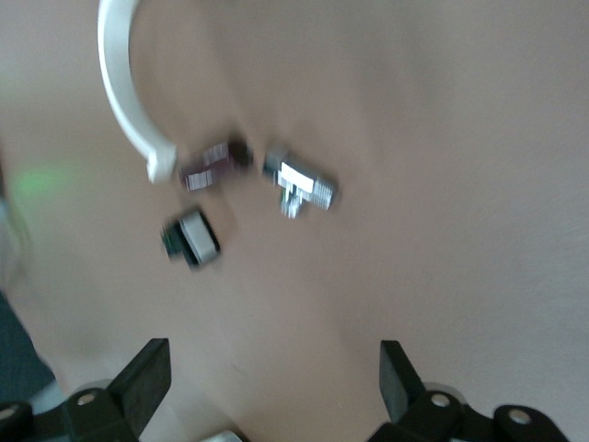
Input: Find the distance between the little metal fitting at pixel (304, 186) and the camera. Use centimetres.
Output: Estimated at 26.8cm.
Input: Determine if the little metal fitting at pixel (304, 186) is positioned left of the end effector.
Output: no
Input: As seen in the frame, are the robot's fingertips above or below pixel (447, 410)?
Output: The robot's fingertips appear above pixel (447, 410) in the frame.
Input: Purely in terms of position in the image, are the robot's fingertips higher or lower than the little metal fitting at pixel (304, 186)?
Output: In the image, the robot's fingertips appear lower than the little metal fitting at pixel (304, 186).
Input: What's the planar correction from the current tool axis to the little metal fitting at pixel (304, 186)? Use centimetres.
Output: Shift 1.5cm right and 8.2cm up.
